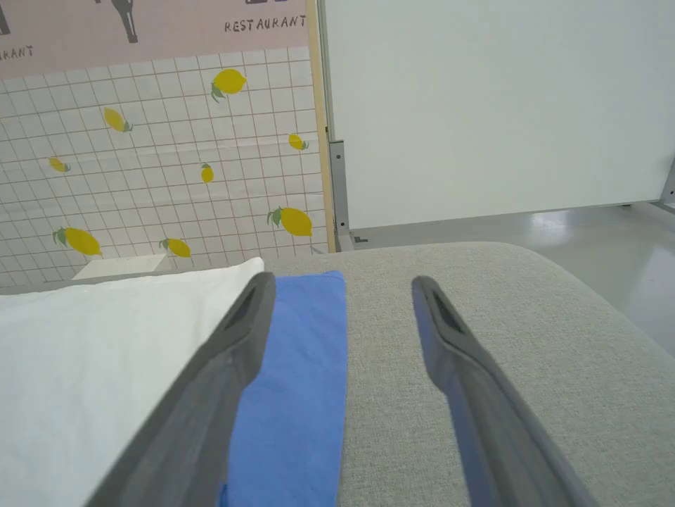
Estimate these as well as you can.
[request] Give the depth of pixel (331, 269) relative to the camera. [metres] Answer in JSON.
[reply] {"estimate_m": 0.430}
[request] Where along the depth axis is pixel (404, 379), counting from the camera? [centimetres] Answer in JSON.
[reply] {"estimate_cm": 26.9}
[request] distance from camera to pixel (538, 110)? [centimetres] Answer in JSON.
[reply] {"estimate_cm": 101.8}
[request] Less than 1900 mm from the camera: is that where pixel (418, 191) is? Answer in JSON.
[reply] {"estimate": true}
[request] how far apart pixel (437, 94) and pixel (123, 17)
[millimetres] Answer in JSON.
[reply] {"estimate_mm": 784}
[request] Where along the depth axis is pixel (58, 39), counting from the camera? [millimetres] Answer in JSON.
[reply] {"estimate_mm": 707}
